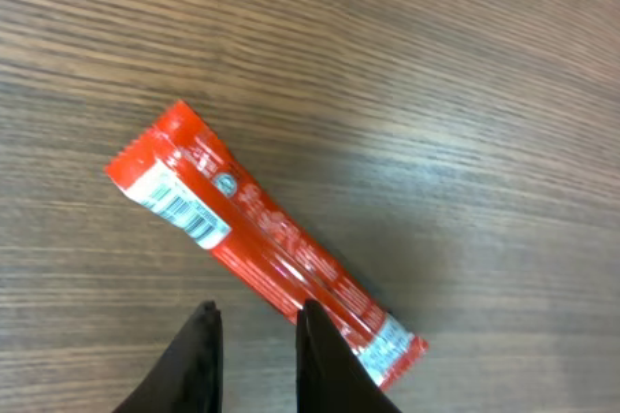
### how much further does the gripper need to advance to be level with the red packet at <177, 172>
around 54 millimetres

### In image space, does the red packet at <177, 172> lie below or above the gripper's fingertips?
above

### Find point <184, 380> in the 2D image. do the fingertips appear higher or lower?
higher

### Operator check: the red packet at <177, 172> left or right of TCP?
left

